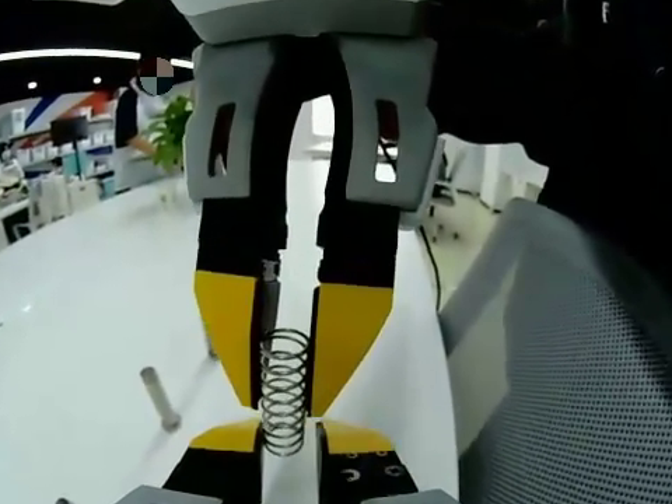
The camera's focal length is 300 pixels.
**Question:** The surface at column 399, row 471 is how far from the camera? I need it in centimetres.
**Answer:** Roughly 6.4 centimetres.

**Question:** The steel spring located at column 286, row 389 — depth? I need it in centimetres.
**Answer:** Roughly 8.5 centimetres.

**Question:** Find the distance between the surface at column 504, row 163 and the camera. I need it in centimetres.
**Answer:** Roughly 382.4 centimetres.

**Question:** Which is closer to where the photo was taken from, the surface at column 79, row 195 or the thin metal pin located at column 268, row 287?
**Answer:** The thin metal pin located at column 268, row 287.

**Question:** depth of the surface at column 354, row 139
I need it in centimetres.
**Answer:** Roughly 8.3 centimetres.

**Question:** What's nearer the camera in this picture, the surface at column 416, row 101 or the surface at column 179, row 212?
**Answer:** The surface at column 416, row 101.

**Question:** Please report the distance between the lens and the surface at column 479, row 322. I need it in centimetres.
**Answer:** Roughly 28.7 centimetres.

